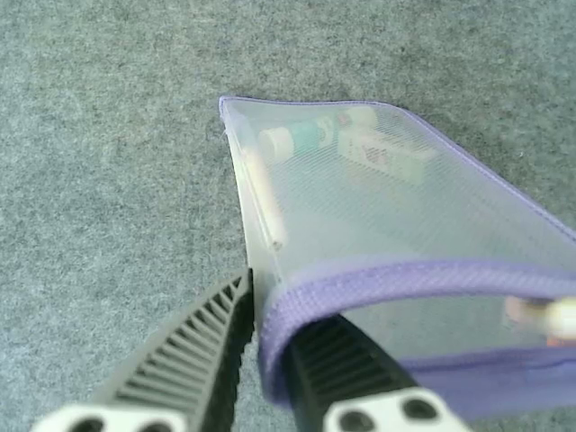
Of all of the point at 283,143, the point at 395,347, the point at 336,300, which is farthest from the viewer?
the point at 395,347

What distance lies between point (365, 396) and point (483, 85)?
0.892ft

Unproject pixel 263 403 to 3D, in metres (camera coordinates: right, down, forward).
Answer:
(-0.016, 0.126, 0.276)

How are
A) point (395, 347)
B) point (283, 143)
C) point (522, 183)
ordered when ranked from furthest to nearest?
point (522, 183)
point (395, 347)
point (283, 143)

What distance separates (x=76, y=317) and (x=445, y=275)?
0.270m

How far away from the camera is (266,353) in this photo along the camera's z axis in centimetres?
10.4

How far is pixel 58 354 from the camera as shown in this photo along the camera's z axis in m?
0.284

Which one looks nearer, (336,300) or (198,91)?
(336,300)

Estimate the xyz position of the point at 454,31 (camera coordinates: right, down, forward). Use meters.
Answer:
(0.119, -0.131, 0.290)

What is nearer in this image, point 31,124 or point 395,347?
point 395,347

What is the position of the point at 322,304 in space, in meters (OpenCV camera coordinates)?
(0.009, 0.021, 0.096)

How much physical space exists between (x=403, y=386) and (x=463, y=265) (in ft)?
0.105

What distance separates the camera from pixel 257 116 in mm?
267

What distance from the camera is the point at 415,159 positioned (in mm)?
250

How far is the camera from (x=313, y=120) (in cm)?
26.4

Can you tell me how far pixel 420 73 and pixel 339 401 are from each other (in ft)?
0.866

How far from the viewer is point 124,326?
28.3 centimetres

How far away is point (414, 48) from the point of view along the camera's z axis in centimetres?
29.1

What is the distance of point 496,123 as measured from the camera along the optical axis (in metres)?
0.285

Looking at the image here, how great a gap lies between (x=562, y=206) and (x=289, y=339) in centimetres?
26.2

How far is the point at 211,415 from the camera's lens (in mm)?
80

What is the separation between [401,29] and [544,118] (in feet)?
0.386

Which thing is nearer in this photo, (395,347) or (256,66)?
(395,347)
